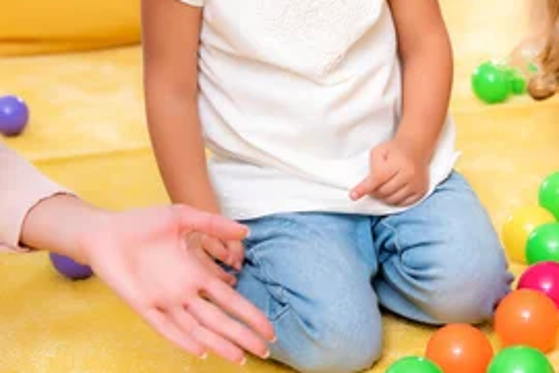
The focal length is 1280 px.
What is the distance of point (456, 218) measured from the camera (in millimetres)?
1400

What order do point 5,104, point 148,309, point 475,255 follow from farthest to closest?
point 5,104 → point 475,255 → point 148,309

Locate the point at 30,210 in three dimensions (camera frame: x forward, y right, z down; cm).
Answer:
(120, -23, 2)

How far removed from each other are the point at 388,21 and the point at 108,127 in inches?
27.0

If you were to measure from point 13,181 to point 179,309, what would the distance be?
259 mm

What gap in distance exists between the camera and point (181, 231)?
1.10 m

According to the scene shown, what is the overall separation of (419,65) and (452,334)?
1.18 ft

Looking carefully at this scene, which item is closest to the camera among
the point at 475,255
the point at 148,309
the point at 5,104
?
the point at 148,309

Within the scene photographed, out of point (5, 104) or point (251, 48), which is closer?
point (251, 48)

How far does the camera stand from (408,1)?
1477 mm

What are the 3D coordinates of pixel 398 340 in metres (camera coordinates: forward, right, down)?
(1.38, 0.13, 0.17)

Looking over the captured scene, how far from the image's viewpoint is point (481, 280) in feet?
4.40

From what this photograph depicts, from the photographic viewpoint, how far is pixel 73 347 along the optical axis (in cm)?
141

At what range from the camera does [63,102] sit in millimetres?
2152

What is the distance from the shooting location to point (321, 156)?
4.76 ft

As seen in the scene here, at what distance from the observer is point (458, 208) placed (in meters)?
1.42

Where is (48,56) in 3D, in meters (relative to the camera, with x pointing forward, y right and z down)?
(2.39, -0.43, -0.24)

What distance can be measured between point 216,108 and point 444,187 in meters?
0.28

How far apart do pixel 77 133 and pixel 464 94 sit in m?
0.62

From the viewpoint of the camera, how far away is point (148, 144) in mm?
1948

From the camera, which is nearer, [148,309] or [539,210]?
[148,309]

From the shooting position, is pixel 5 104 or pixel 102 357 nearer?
pixel 102 357

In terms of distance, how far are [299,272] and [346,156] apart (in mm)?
170
